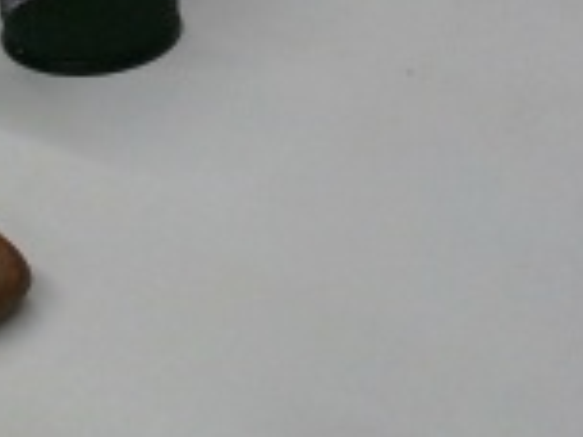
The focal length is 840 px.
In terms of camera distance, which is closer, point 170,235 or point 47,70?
point 170,235

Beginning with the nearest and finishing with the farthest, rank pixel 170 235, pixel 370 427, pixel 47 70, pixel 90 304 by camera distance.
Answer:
pixel 370 427, pixel 90 304, pixel 170 235, pixel 47 70

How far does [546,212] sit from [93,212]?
150 mm

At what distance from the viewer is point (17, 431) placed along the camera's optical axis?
8.28 inches

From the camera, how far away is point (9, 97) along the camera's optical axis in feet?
1.08

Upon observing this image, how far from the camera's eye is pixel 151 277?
254 millimetres

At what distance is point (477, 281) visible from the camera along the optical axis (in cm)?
25.9

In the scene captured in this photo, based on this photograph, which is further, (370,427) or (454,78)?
(454,78)

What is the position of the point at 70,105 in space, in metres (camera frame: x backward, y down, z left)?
(-0.327, -0.046, 0.089)

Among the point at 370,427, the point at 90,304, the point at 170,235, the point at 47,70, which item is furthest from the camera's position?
the point at 47,70

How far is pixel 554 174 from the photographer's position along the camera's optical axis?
0.990 ft

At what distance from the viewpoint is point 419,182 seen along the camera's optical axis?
0.29m

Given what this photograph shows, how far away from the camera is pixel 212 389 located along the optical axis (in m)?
0.22

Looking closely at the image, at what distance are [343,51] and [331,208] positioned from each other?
0.11 meters

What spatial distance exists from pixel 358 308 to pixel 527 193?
0.08 m

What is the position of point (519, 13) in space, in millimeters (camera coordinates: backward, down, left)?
(-397, -97, -106)

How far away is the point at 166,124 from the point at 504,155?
0.411 ft

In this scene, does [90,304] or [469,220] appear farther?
[469,220]

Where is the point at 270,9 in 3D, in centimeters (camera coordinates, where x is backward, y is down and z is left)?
(-39.7, -10.1, 1.1)

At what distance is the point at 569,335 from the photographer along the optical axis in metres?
0.24

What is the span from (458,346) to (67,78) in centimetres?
19.8

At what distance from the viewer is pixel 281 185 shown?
29.1 cm

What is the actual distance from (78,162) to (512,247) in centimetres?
15.1
